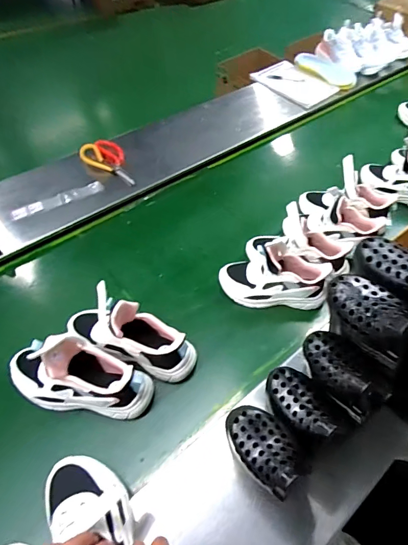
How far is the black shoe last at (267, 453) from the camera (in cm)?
49.1
